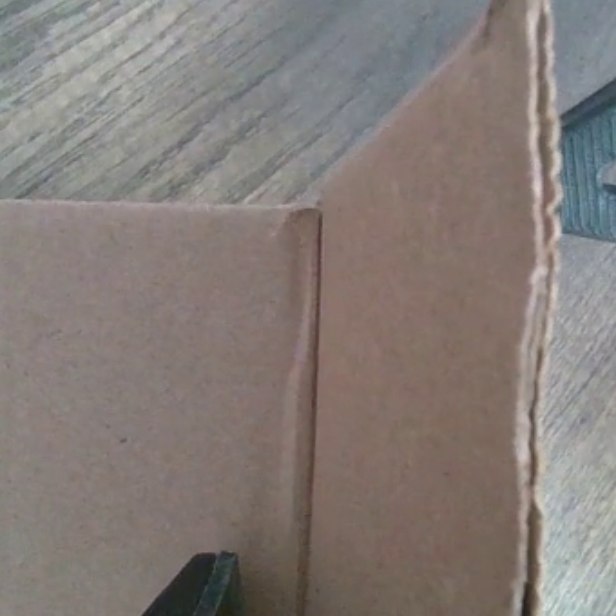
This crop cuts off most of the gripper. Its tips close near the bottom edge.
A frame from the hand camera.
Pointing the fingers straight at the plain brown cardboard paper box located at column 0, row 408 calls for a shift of five centimetres left and one centimetre up.
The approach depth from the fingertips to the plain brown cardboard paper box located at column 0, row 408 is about three centimetres.
